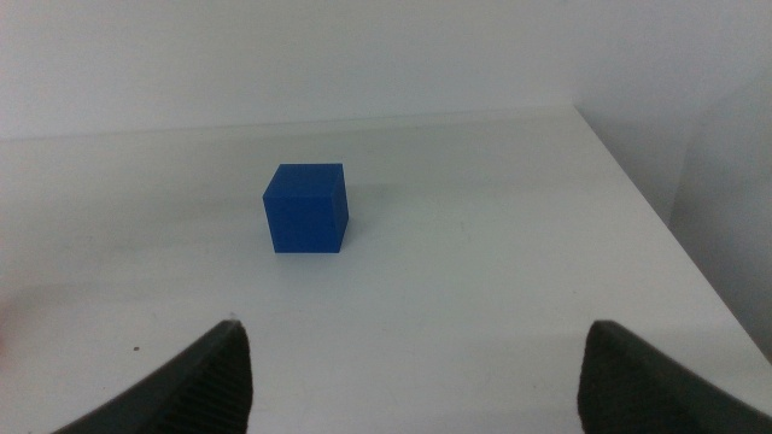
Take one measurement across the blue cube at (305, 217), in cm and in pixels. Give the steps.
True size ≈ 6.8 cm
Opposite edges: (305, 164), (305, 252)
Apparent size = 252 − 164 = 88 px
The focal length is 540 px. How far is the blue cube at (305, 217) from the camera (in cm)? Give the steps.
Distance from the camera = focal length × true size / apparent size = 540 × 6.8 / 88 = 41.7 cm
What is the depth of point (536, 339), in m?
0.327
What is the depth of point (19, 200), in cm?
51.0
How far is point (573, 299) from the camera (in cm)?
35.5
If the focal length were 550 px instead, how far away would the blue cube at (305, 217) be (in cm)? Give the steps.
Distance from the camera = focal length × true size / apparent size = 550 × 6.8 / 88 = 42.5 cm
